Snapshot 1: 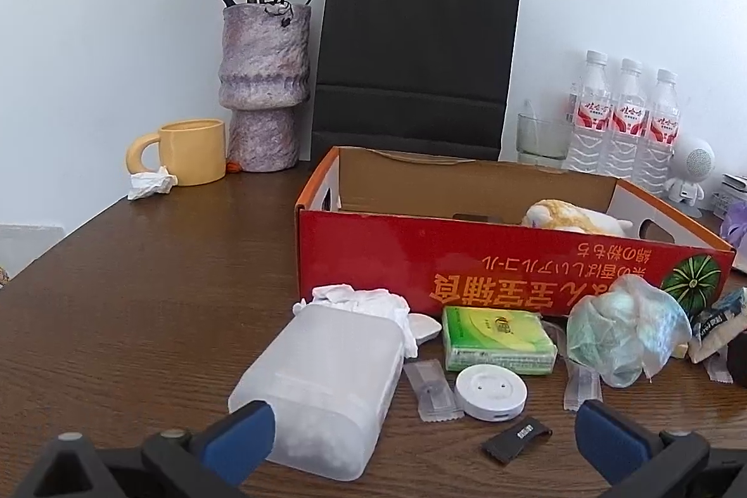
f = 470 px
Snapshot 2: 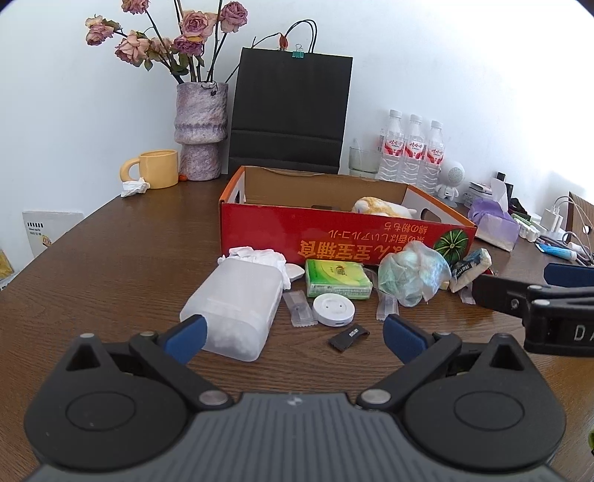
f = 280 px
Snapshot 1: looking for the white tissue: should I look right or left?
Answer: left
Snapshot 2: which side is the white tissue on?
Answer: left
